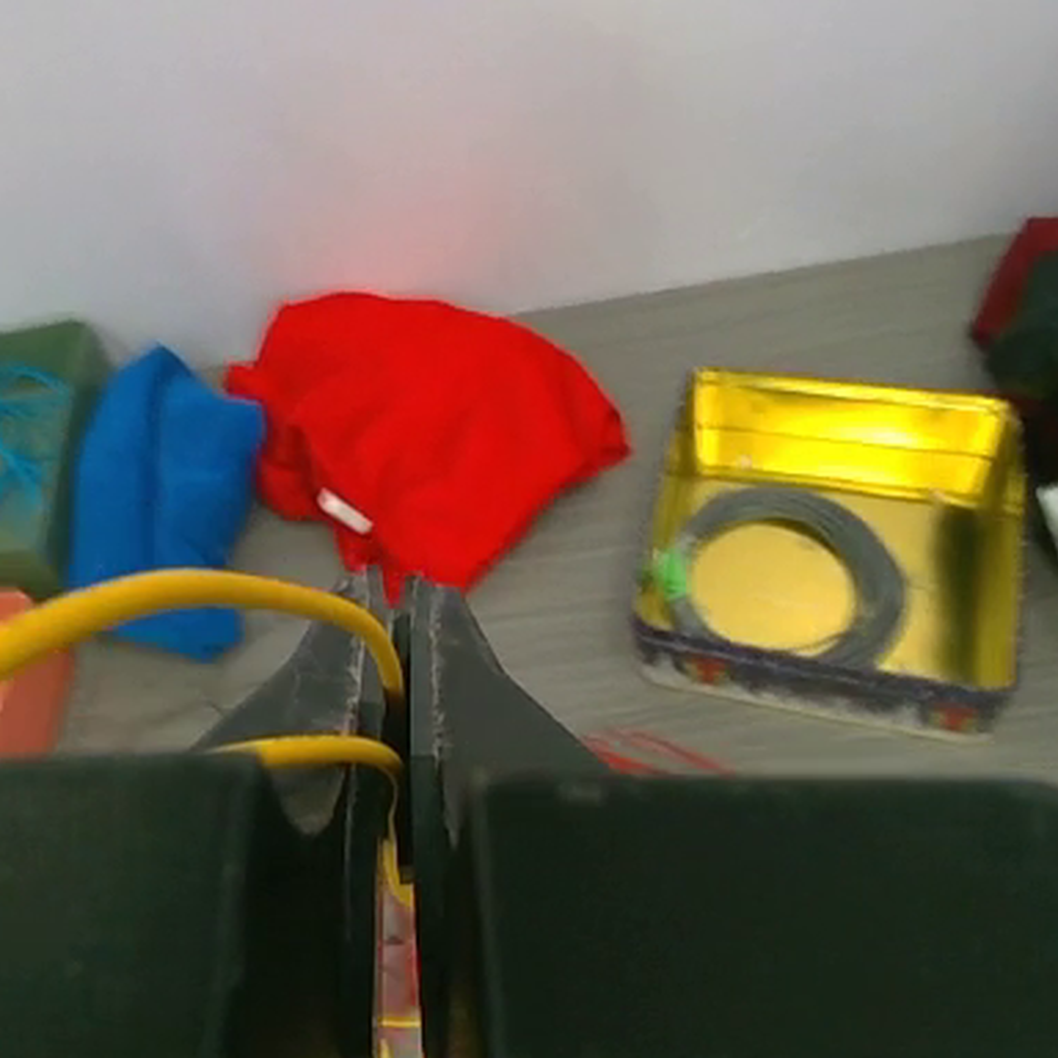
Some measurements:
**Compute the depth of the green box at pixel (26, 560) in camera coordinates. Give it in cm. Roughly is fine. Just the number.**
60

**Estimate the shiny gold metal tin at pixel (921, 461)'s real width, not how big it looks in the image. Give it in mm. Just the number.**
172

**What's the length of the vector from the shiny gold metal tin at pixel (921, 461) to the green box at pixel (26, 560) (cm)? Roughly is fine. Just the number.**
50

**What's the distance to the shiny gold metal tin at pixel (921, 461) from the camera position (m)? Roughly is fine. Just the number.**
0.59

